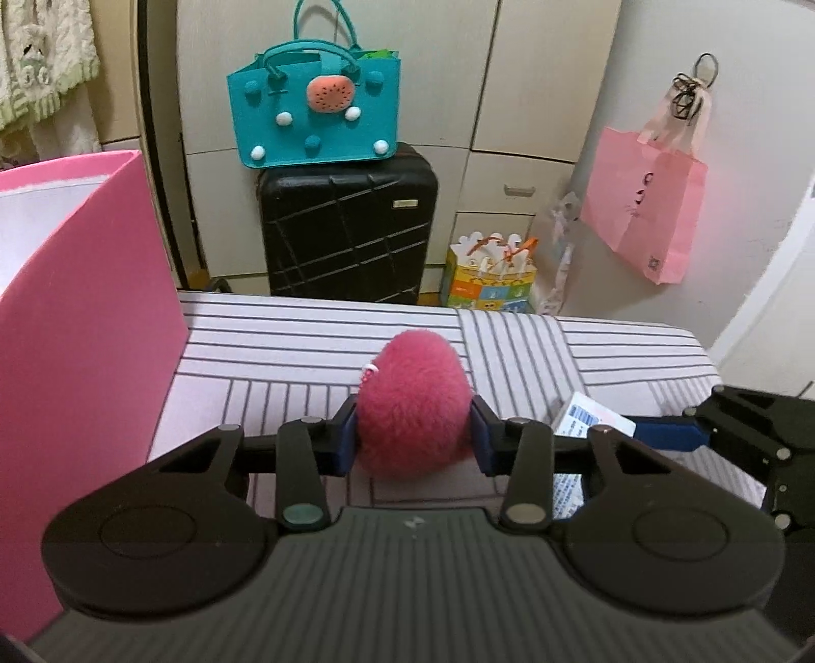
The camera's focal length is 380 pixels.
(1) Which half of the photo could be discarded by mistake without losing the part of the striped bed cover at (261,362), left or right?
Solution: right
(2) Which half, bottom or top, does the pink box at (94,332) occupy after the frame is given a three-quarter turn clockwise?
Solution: bottom
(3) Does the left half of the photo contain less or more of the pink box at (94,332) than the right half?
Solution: more
